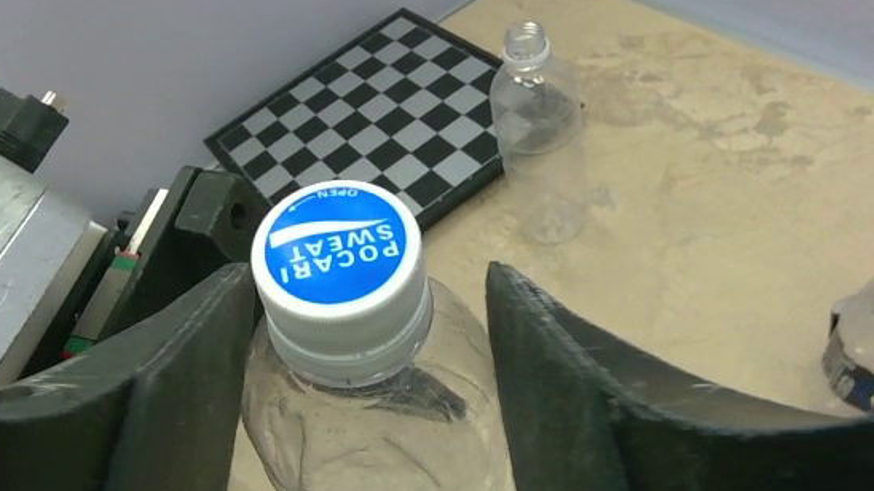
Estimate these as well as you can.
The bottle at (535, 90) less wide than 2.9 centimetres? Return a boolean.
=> false
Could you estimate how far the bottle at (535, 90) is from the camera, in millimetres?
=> 435 millimetres
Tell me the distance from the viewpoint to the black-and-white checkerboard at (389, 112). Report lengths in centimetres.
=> 69.6 centimetres
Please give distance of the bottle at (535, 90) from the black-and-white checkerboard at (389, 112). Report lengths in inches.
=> 11.0 inches
